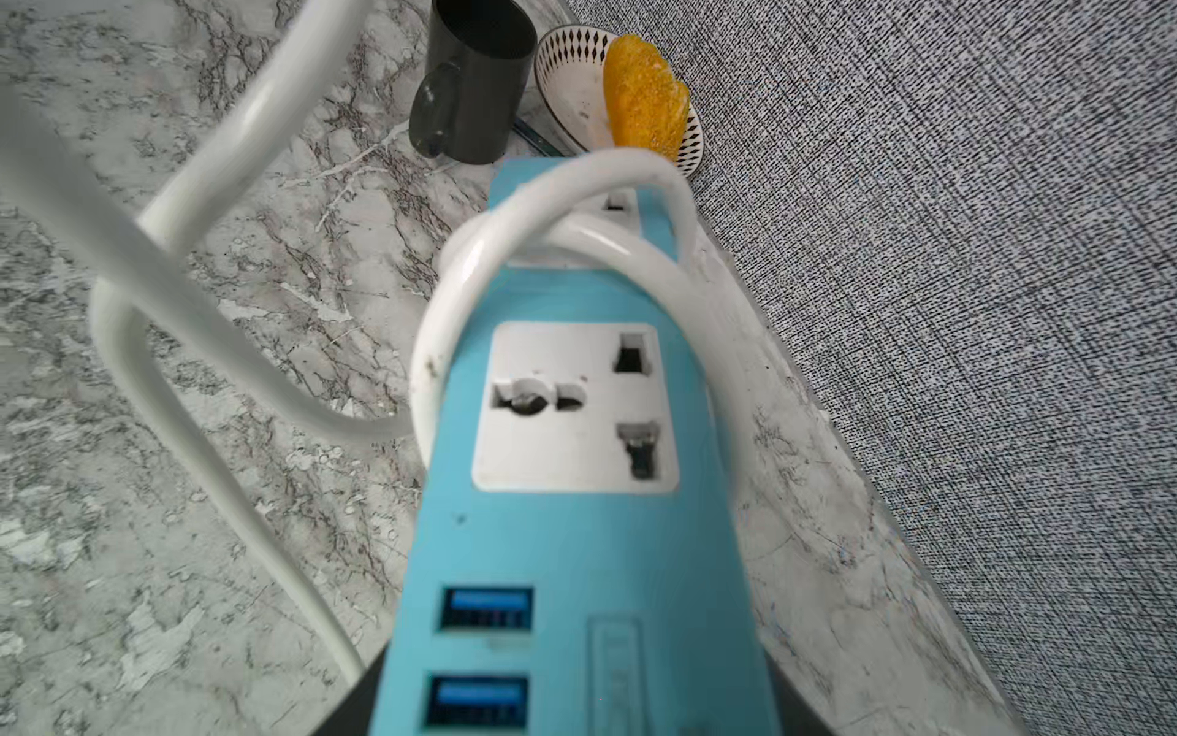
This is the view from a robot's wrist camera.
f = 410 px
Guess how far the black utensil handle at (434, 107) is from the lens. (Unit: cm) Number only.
31.1
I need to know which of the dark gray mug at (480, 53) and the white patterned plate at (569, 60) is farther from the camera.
white patterned plate
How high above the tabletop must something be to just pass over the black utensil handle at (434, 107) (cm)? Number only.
8.5
